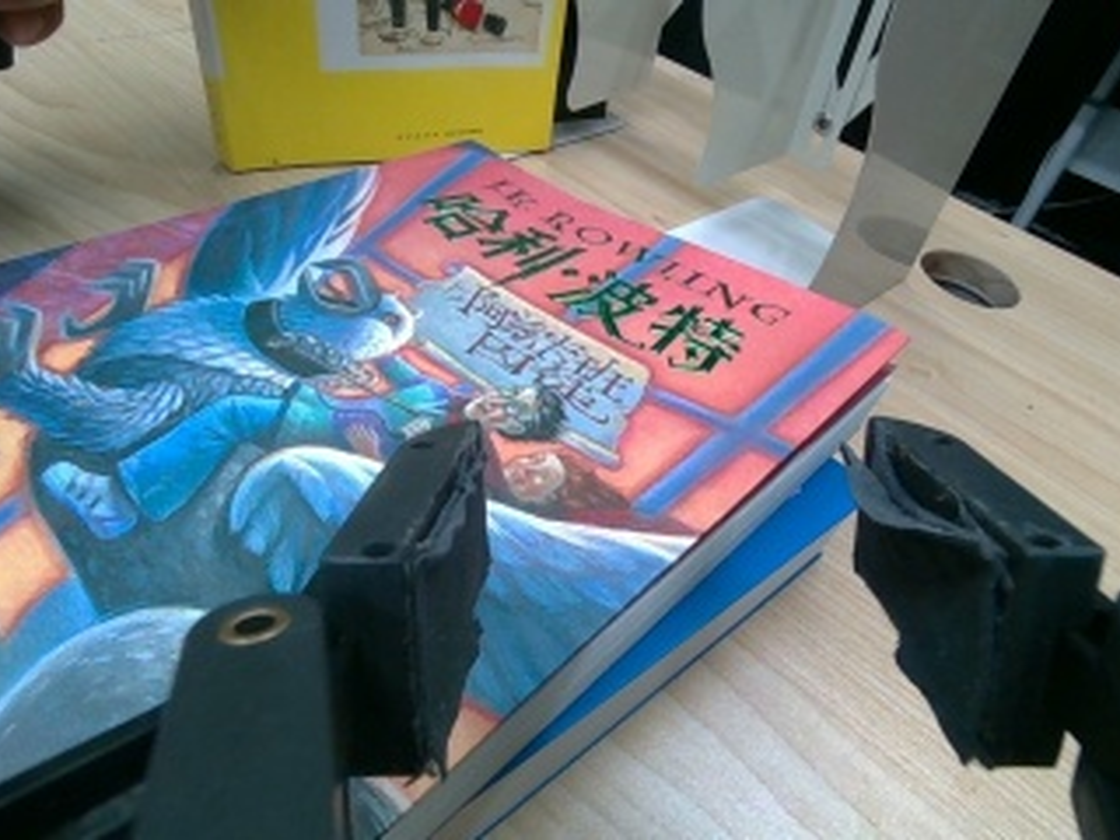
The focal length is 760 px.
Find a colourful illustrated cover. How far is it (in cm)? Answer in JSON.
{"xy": [348, 78], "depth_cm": 30.9}
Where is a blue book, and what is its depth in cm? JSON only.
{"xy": [778, 551], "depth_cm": 17.8}
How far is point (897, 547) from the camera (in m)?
0.09
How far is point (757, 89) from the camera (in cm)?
33.5
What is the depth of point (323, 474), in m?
0.15
